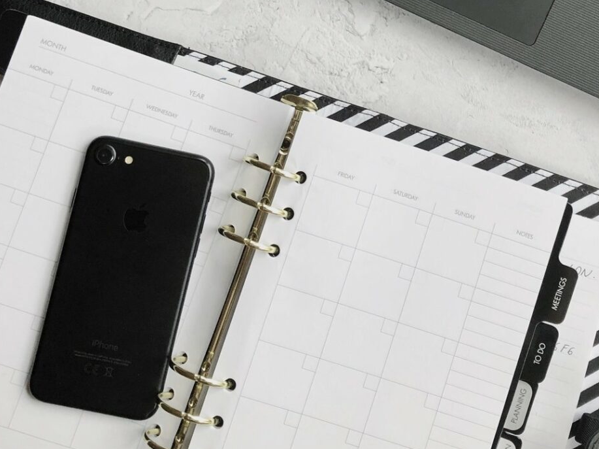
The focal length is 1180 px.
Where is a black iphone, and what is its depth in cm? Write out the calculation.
Location: (121, 278)
Edges: (87, 408), (155, 147)
Apparent size = √((155 − 87)² + (408 − 147)²) = 270 px
True size ≈ 14.0 cm
Distance from the camera = focal length × true size / apparent size = 1180 × 14.0 / 270 = 61.2 cm
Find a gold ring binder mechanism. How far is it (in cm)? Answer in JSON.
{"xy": [224, 317], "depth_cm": 60.9}
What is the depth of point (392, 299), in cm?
61.8
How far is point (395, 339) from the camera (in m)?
0.617
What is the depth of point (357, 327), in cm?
61.6
